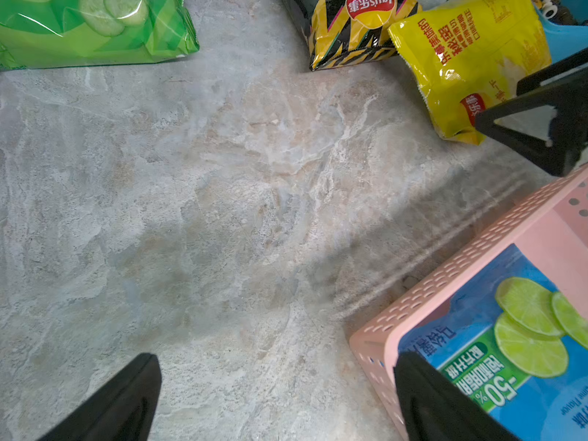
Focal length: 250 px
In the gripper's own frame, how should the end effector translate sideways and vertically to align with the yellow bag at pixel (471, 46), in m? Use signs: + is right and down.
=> 0.228, -0.131
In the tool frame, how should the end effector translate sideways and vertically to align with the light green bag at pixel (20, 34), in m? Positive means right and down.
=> -0.225, -0.130
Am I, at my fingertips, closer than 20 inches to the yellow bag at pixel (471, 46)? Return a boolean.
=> True
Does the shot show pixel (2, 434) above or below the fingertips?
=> Below
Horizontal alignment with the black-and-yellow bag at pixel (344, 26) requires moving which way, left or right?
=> right
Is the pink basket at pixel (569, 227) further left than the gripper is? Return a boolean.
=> False
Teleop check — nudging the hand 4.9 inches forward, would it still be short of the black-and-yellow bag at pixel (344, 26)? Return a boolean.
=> True
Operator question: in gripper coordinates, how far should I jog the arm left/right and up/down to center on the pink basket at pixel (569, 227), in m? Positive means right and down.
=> 0.348, 0.047
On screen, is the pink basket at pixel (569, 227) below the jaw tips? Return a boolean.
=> False
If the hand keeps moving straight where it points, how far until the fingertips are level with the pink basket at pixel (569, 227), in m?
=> 0.199
